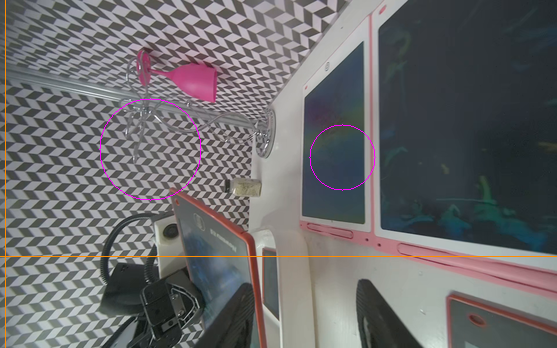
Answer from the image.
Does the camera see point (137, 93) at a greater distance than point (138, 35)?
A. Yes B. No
A
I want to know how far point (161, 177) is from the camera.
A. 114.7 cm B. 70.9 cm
B
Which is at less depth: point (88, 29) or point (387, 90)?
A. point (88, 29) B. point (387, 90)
B
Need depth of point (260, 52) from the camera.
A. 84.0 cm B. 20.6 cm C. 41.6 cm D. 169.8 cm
C
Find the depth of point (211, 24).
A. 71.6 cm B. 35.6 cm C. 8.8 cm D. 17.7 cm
B
